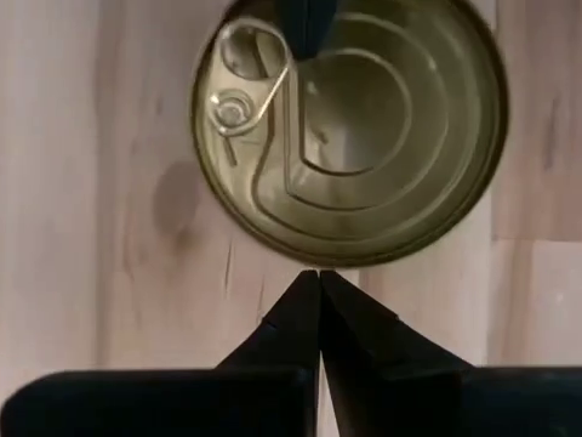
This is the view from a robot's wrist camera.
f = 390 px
Input: Range to the spot at <526, 77>? Use millimetres. Tell me briefly.
Output: Roughly 134 millimetres.
Input: Please estimate how far the spot at <577, 302> lies from the spot at <198, 322>. Use millimetres. Tell me briefly.
Output: Somewhere around 130 millimetres.
Input: Please tell me the depth of the spot at <198, 322> as seen from the camera. Use millimetres. Tell me briefly.
Output: About 138 millimetres from the camera.
Input: How far is the spot at <4, 277> from me, looking through this camera? Use millimetres. Tell me briefly.
Output: 142 millimetres, roughly.
Input: how far away is the spot at <428, 118> from the spot at <526, 77>
Use millimetres. Answer in a sentence.
Output: I'd say 42 millimetres.
Input: In this picture, how far from the camera is the spot at <428, 118>? Use millimetres. Tell me briefly.
Output: 125 millimetres or so.
Input: dist the spot at <138, 348> to the spot at <4, 277>? Use millimetres. Answer in a sentence.
Output: The distance is about 57 millimetres.
